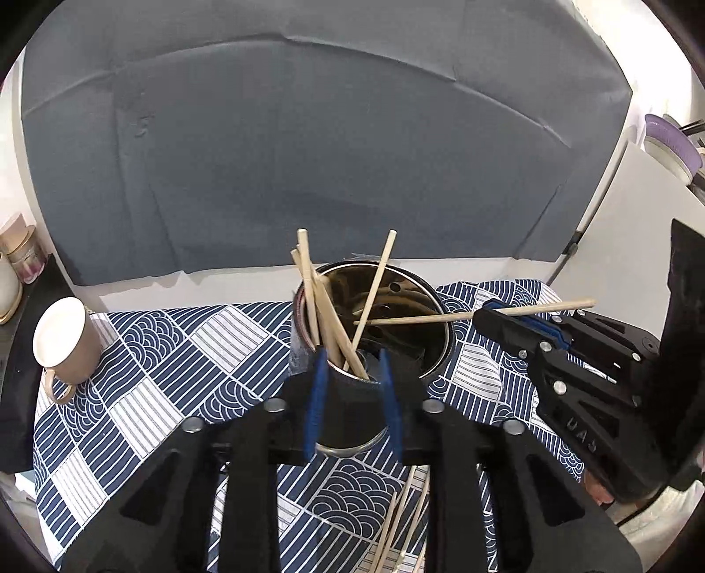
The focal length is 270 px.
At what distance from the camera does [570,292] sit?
2.156 feet

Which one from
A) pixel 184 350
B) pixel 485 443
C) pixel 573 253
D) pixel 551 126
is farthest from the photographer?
pixel 573 253

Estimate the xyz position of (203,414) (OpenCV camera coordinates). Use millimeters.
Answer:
(-154, 133, 231)

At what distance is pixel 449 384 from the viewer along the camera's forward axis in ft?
1.054

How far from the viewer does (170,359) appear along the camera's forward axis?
0.262 meters

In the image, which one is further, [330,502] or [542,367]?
[330,502]

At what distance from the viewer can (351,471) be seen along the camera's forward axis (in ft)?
0.739

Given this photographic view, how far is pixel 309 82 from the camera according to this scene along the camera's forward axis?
0.728 feet

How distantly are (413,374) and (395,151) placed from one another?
0.298m

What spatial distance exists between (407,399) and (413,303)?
124 mm

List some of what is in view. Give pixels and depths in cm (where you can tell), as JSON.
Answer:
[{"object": "grey backdrop", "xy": [308, 154], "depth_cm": 28.7}, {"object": "steel utensil holder", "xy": [399, 304], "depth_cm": 21.1}, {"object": "beige cup", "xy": [62, 340]}]

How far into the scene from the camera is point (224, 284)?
0.389 meters

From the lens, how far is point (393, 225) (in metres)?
0.405

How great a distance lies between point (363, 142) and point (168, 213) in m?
0.261

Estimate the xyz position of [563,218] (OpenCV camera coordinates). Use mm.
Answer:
(540, -176, 516)

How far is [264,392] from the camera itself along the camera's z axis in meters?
0.268

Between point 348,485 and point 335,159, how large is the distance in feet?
1.176

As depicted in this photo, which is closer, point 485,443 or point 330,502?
point 485,443
